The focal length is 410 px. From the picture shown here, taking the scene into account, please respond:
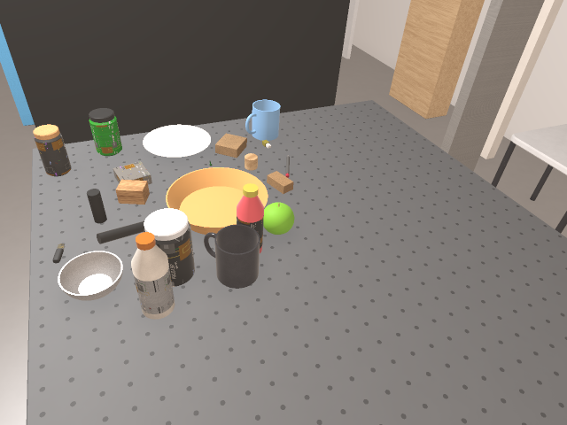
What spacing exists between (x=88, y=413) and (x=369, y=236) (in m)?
0.655

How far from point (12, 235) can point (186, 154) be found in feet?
4.011

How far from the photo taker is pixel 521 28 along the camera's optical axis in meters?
1.962

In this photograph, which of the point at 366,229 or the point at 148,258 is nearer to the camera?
the point at 148,258

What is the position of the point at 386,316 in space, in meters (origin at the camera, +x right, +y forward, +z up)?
(0.197, 0.793, -0.198)

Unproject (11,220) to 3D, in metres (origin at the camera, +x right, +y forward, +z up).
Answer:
(-1.292, 1.954, -0.040)

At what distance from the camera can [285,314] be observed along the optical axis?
78.0cm

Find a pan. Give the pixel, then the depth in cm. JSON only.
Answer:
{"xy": [201, 201], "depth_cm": 102.7}

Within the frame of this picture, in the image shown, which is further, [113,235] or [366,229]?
[366,229]

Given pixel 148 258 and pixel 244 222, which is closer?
pixel 148 258

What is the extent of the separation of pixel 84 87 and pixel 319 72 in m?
0.907

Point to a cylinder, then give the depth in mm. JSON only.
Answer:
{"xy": [97, 205], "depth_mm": 914}

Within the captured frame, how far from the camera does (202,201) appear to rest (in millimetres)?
1028

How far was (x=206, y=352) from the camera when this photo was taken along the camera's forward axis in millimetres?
707

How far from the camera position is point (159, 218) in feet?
2.498

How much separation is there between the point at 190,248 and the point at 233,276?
9.8 centimetres

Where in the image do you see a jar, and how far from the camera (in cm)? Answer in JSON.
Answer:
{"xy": [174, 242], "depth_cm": 74.1}

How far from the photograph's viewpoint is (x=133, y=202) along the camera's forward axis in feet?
3.292

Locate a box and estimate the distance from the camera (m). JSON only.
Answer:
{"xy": [280, 182], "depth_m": 1.074}

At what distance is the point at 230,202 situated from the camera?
1032 millimetres

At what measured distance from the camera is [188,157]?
3.910 ft
